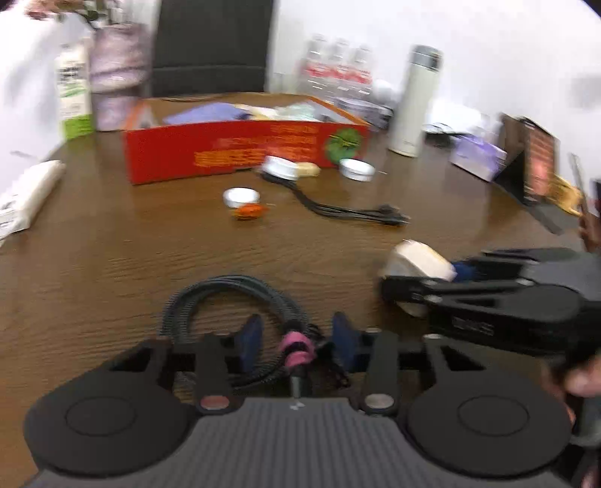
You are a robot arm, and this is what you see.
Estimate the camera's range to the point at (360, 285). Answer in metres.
0.220 m
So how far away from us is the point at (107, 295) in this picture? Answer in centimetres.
17.5 cm
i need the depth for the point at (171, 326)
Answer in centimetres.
16.2 cm
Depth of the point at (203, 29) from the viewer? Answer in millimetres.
401 mm
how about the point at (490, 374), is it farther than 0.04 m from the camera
yes
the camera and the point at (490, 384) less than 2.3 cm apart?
no
